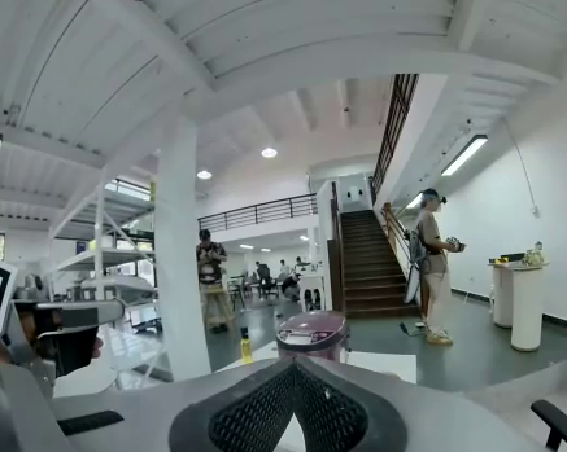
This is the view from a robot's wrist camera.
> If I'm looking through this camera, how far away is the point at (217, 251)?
9.3 ft
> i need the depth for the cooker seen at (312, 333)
1.9 ft
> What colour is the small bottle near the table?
Yellow
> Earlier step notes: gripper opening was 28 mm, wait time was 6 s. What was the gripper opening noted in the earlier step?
28 mm
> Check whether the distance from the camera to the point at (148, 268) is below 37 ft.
Yes
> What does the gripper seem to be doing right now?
It seems to be facing a rounded appliance on a white table, though the exact task isn't clear.
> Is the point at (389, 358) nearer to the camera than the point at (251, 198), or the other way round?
The point at (389, 358)
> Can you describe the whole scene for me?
This is a large, bright indoor workspace with white walls, a high ceiling and a dark staircase leading to an upper level with railings. A gripper points toward a white table with a rounded appliance and a small bottle, while metal shelves stand on the left. Several people are around the room, including one standing on the right and holding something in both hands.
